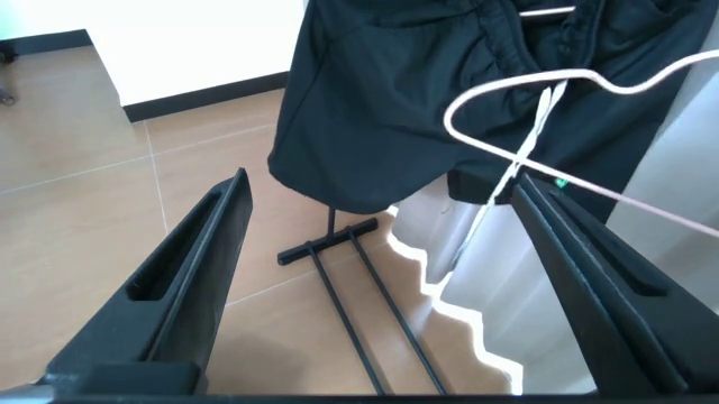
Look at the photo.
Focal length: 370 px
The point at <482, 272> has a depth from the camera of 101.8 cm.
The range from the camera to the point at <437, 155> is 53.2 cm.
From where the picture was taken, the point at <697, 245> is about 52.8 cm away.
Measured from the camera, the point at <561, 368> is 84.9 cm away.
